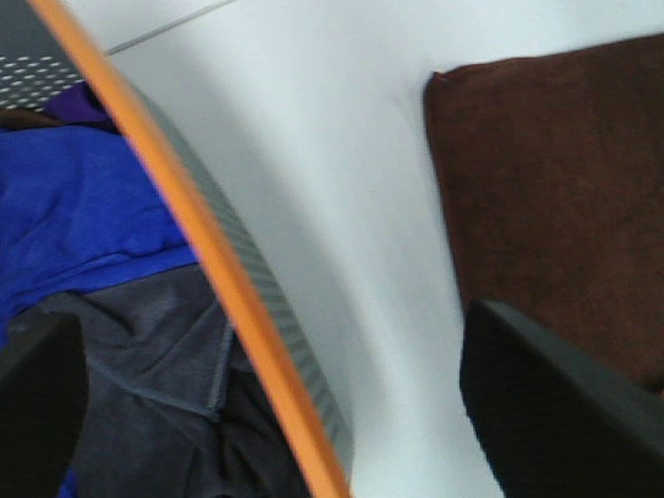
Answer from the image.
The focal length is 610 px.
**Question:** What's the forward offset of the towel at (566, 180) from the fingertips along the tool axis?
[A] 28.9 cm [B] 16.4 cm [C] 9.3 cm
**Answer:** A

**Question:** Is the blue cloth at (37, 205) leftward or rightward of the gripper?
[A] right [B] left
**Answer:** B

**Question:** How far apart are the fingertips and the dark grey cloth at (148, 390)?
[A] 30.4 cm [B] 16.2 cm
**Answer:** A

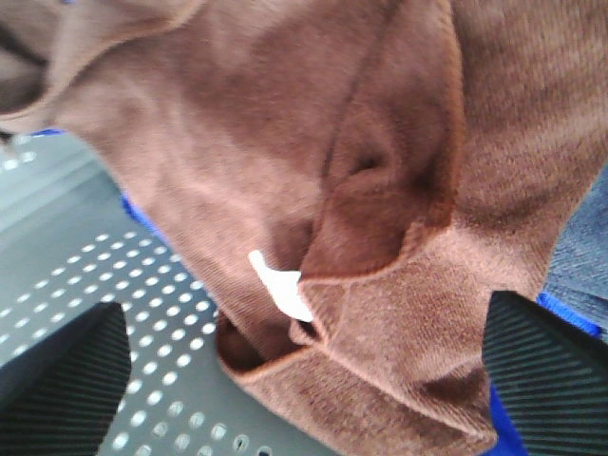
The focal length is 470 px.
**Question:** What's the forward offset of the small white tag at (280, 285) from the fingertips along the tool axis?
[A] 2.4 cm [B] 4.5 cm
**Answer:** B

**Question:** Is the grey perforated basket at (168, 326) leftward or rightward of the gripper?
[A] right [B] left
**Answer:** B

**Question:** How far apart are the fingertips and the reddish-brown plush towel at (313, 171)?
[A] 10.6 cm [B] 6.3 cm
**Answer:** B

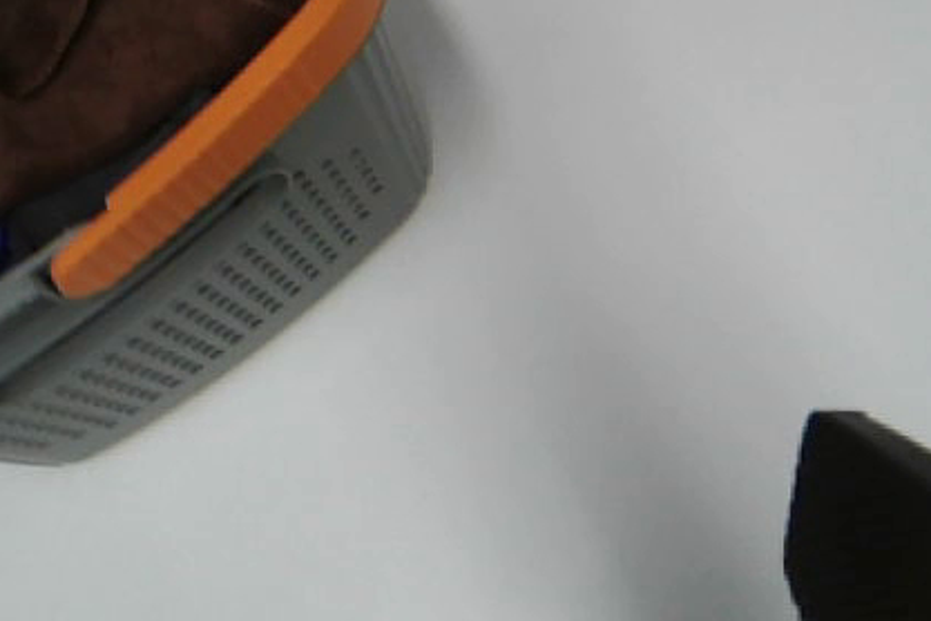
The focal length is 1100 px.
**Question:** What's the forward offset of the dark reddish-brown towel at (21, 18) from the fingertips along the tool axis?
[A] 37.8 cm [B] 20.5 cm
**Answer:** A

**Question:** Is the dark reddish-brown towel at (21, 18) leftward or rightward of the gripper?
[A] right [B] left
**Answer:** B

